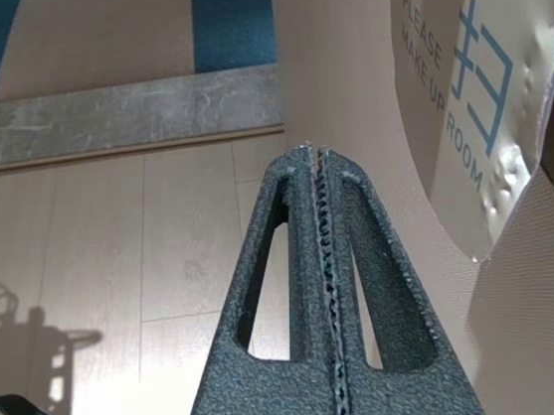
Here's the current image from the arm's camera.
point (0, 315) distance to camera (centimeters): 125
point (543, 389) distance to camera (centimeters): 24
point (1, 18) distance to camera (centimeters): 199
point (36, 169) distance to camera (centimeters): 151
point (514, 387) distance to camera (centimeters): 27
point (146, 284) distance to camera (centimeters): 124
